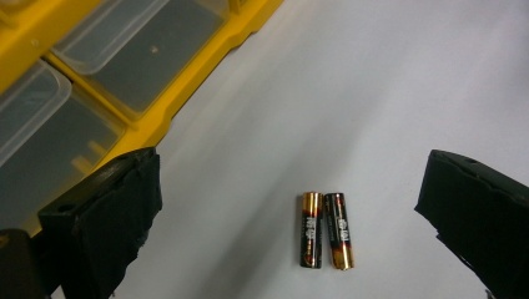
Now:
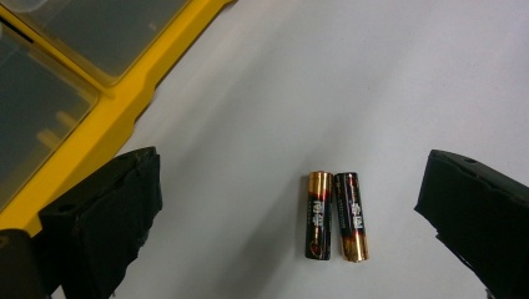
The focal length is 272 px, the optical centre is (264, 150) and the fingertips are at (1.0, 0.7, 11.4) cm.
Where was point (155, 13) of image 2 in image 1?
[174, 60]
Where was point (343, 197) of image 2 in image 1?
[332, 214]
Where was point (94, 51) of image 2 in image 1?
[125, 92]
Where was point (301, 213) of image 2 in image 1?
[296, 227]
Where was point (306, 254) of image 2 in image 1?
[300, 263]
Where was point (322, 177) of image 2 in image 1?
[314, 197]
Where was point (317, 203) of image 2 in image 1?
[310, 219]
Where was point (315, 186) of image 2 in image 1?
[307, 204]
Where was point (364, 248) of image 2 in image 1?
[350, 258]
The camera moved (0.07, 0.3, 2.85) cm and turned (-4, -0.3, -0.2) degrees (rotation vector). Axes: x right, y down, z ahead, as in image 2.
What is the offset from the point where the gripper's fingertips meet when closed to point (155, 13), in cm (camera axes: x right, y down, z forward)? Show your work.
Match in image 1: (174, 60)
Lens distortion: small, but the shift is too small to rely on once the turn is undone
Estimated depth ≈ 15.5 cm
Right of the camera = (x − centre x) × depth ÷ focal length = (155 − 264) × 15.5 ÷ 272 = -6.2 cm
Down from the camera = (y − centre y) × depth ÷ focal length = (13 − 150) × 15.5 ÷ 272 = -7.8 cm
Offset = (right, down, depth) − fingertips = (-6.2, -7.8, 15.5) − (1.0, 0.7, 11.4) = (-7.2, -8.5, 4.1) cm
Between the fingers? no
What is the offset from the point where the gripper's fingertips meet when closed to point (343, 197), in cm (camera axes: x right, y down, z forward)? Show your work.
Match in image 1: (332, 214)
Lens distortion: small
With the camera's turn undone = (332, 214) rotated by (4, 0.3, 0.2) degrees = (332, 195)
Parallax in x = 332 − 343 = -11 px
Pixels from centre = 332 − 264 = 68 px
Depth = (focal length × move right − pixels from centre × move ahead) ÷ parallax = (272 × 0.07 − 68 × 2.85) ÷ (-11) = (19.04 − 193.8) ÷ (-11) = -174.76 ÷ (-11) = 15.9 cm
Right of the camera = (x − centre x) × depth ÷ focal length = (343 − 264) × 15.9 ÷ 272 = 4.6 cm
Down from the camera = (y − centre y) × depth ÷ focal length = (197 − 150) × 15.9 ÷ 272 = 2.7 cm
Offset = (right, down, depth) − fingertips = (4.6, 2.7, 15.9) − (1.0, 0.7, 11.4) = (3.6, 2.0, 4.5) cm
Between the fingers? no
